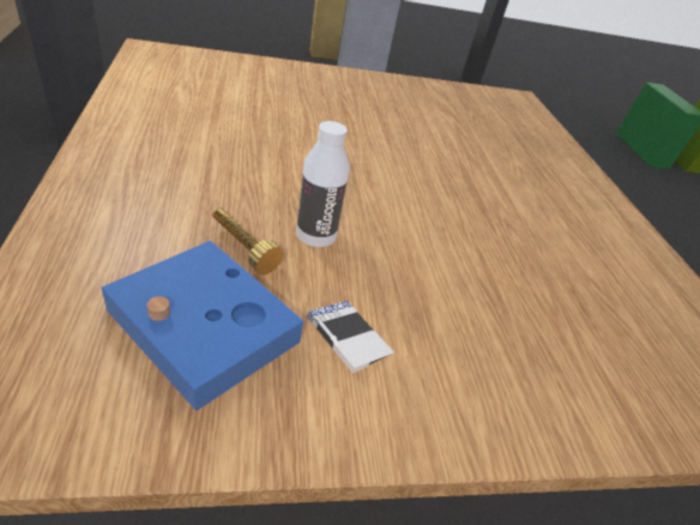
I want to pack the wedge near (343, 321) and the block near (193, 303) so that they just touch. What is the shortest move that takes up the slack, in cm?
2.4

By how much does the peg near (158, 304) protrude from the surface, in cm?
1.2

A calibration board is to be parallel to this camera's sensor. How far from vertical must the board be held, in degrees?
40

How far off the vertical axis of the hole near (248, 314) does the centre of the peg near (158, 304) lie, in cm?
8.0

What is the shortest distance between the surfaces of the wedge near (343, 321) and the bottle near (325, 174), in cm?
9.5

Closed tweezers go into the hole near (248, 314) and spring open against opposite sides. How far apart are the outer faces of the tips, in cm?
3.3

